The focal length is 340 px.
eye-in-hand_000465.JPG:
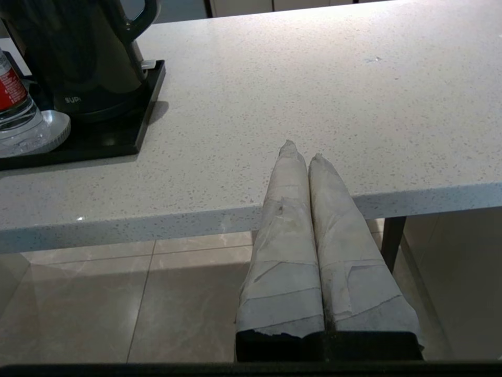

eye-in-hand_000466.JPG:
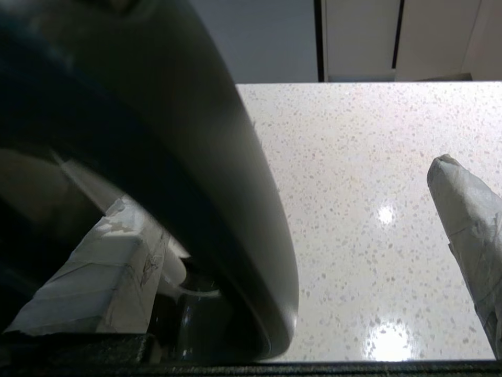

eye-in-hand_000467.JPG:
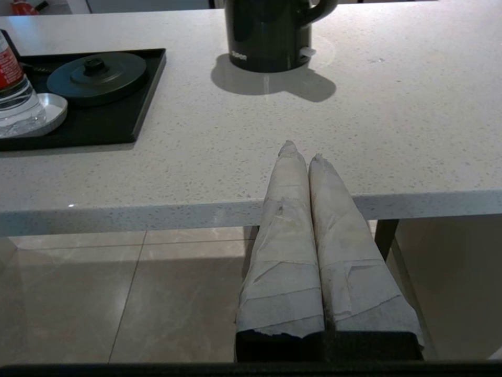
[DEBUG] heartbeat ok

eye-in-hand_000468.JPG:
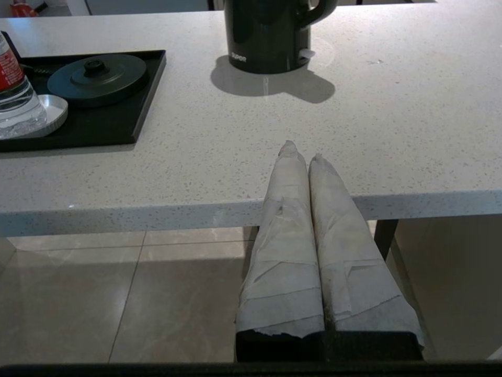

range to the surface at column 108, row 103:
0.466 meters
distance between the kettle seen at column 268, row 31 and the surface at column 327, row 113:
0.153 meters
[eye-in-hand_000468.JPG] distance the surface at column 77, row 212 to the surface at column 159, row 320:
0.895 meters
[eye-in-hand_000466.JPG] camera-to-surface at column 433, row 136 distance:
0.312 meters
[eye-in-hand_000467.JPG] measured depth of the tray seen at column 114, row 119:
0.436 meters
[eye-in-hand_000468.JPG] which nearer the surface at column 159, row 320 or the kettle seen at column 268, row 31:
The kettle seen at column 268, row 31
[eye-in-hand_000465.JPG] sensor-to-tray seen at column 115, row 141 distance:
0.431 meters
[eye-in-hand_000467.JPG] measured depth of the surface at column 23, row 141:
0.403 meters
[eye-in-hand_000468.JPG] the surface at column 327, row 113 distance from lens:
0.421 meters
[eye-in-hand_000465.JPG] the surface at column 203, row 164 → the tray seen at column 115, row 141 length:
0.131 meters
